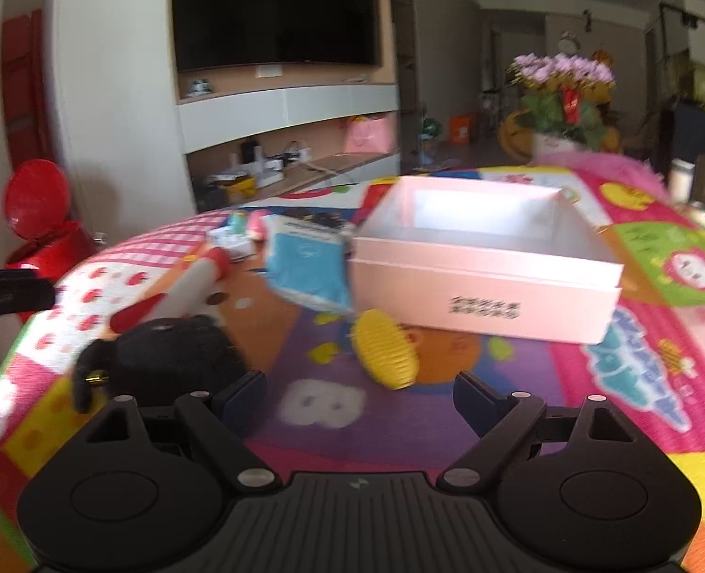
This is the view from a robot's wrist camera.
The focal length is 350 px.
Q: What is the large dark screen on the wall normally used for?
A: It is normally used for watching programmes and videos.
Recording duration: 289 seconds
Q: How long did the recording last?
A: 289 seconds
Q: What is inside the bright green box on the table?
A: The box is pale pink, not green.
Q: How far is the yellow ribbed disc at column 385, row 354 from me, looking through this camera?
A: 20.8 centimeters from the camera.
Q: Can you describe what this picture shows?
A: A dark gripper reaches over a table with a colourful patterned covering that holds an open box, a packet and other items, with a living area behind.
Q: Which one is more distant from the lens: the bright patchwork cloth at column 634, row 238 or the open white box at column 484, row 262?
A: The farther one is the bright patchwork cloth.
